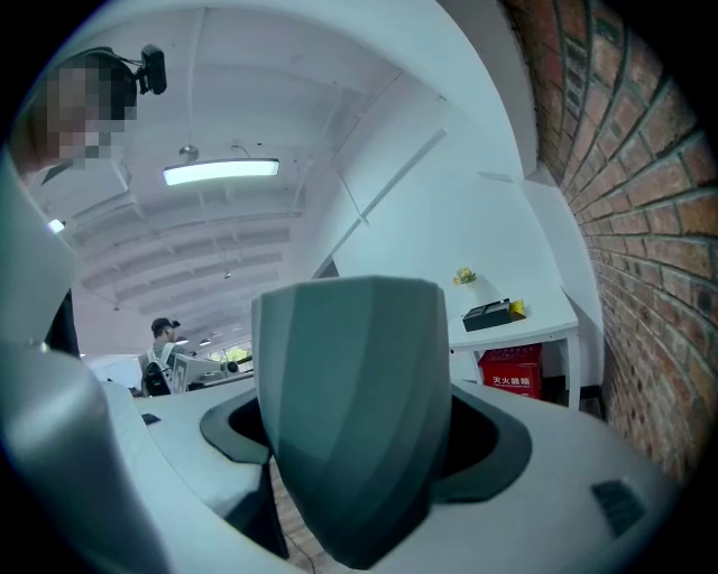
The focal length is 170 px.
how far point (291, 191) from point (325, 250)
Answer in meters. Just the number.
1.32

Seen from the camera, which is farther off, point (275, 155) or point (413, 149)?
point (275, 155)

How much distance separates the camera from point (325, 250)? Answer in meters. Just the number.
2.76

So how far away from us is point (465, 375) in this picture? Answer in meters. Just the number.
1.35

How much more remote from the camera is point (325, 144) than point (276, 167)? Answer in meters. Just the number.
0.26

